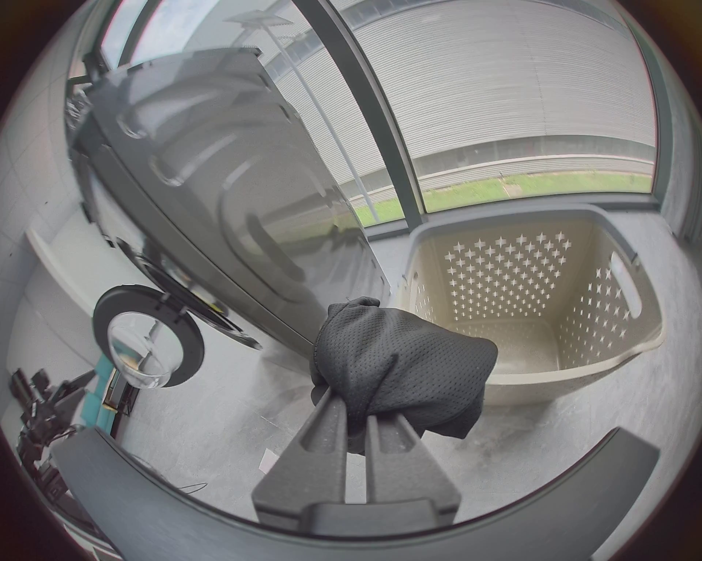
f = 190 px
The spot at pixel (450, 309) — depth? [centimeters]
Roughly 47.7 cm.

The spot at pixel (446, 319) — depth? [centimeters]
Roughly 49.9 cm.

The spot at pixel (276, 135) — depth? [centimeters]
Roughly 28.8 cm.

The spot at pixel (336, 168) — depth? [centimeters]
Roughly 79.8 cm.

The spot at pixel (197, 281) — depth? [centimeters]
Roughly 19.3 cm.

